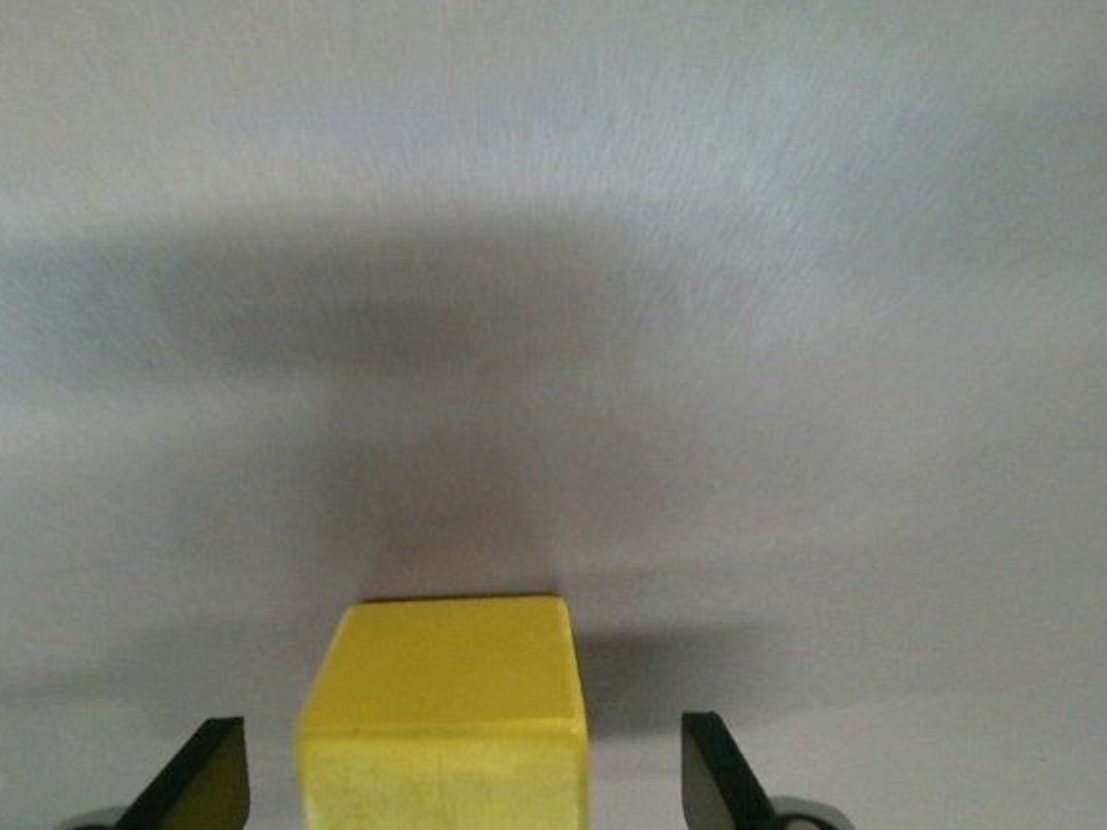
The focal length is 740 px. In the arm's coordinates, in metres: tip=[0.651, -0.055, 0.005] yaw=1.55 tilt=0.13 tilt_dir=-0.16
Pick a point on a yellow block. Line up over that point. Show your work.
Yellow block: at (442, 743)
Going straight down, the gripper lands at: (464, 728)
Gap right in the picture ~ 0.000 m
Gap up in the picture ~ 0.024 m (measured parallel to the ground, though from here the point appears below the landing spot)
Picture right, in the arm's axes = (cos(yaw), sin(yaw)) = (cos(1.55), sin(1.55)) = (0.021, 1.000)
Picture up, in the arm's axes = (-sin(yaw), cos(yaw)) = (-1.000, 0.021)
Move = gap right * picture right + gap up * picture up = 0.000 * (0.021, 1.000) + 0.024 * (-1.000, 0.021) = (-0.024, 0.001) m
Target = tip + move = (0.651, -0.055) + (-0.024, 0.001) = (0.627, -0.054) m
Length of the move = sqrt((-0.024)**2 + 0.001**2) = 0.024 m
Already lined up (within 0.02 m)? 0.024 >= 0.02, so no
